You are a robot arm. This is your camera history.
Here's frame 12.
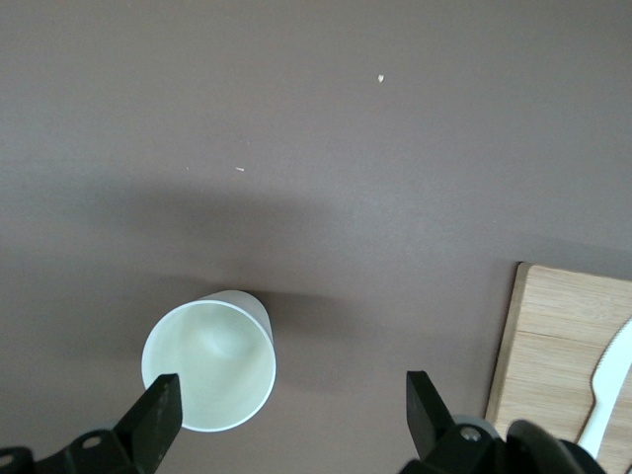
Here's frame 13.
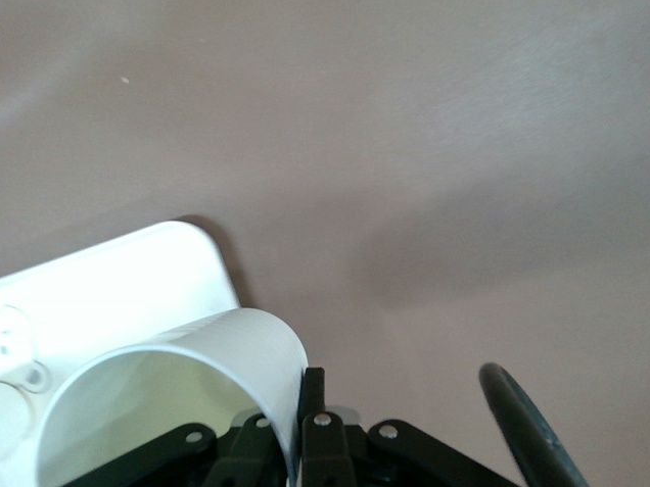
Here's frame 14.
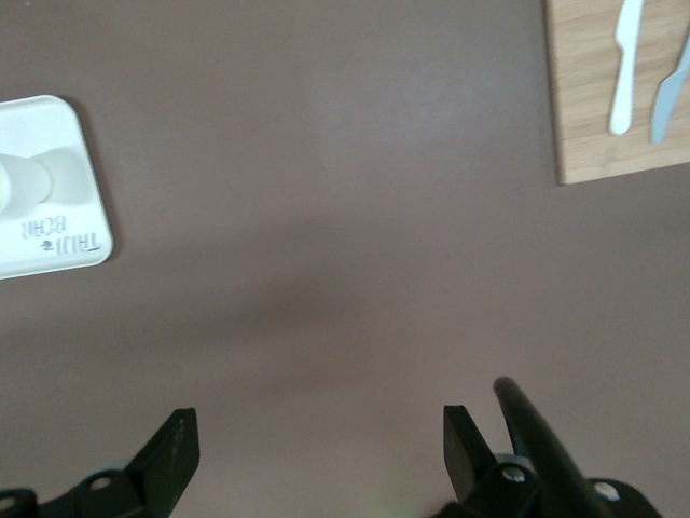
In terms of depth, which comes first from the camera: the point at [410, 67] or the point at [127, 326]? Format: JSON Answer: {"result": "point at [410, 67]"}
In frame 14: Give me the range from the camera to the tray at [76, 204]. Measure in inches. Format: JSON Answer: {"result_in": 21.8}
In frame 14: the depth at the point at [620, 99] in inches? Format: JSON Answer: {"result_in": 19.3}
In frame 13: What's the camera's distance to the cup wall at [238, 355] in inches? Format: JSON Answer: {"result_in": 4.8}
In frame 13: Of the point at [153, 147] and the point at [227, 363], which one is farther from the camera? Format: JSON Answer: {"result": "point at [153, 147]"}
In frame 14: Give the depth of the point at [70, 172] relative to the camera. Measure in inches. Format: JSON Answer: {"result_in": 21.4}
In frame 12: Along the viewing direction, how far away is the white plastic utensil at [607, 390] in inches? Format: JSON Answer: {"result_in": 11.5}
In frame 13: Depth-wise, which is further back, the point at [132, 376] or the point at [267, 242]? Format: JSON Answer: {"result": "point at [267, 242]"}
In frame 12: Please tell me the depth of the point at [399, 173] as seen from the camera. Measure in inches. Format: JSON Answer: {"result_in": 11.5}
